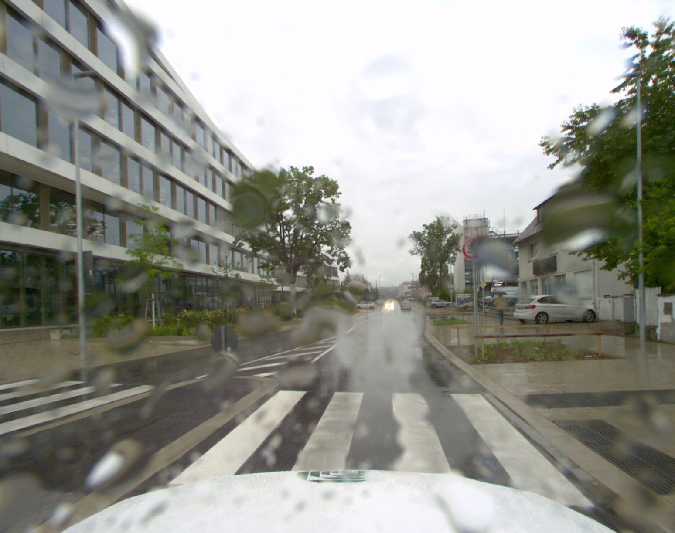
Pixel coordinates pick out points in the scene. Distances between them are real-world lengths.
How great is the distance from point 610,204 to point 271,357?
1497 centimetres

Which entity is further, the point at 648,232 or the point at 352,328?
the point at 352,328

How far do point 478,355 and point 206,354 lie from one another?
10.8m

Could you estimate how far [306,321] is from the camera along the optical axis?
101 ft

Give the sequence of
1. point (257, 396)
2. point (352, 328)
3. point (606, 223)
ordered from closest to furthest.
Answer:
point (257, 396)
point (606, 223)
point (352, 328)

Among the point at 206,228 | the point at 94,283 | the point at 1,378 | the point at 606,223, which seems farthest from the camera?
the point at 206,228

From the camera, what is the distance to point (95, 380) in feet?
26.4

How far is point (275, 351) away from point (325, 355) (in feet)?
6.11

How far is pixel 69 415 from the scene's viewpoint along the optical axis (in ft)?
18.0

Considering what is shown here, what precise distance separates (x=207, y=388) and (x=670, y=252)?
12320 millimetres

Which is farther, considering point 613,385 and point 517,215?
point 517,215

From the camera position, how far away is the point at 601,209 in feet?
58.4

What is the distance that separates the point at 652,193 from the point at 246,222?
28595 millimetres

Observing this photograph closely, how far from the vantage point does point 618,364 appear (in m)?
8.99

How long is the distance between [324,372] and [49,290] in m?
50.0

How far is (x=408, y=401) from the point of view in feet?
21.1

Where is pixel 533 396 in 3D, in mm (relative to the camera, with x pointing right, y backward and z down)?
(3035, -6496, 2011)

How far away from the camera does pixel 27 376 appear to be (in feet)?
28.3

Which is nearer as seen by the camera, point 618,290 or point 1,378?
point 1,378

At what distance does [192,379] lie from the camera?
796 centimetres

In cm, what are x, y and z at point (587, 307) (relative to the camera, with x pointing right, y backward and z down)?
(1320, -2280, 221)

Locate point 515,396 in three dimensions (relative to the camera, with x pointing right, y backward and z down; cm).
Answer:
(281, -664, 205)

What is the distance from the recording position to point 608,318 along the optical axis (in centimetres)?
2338
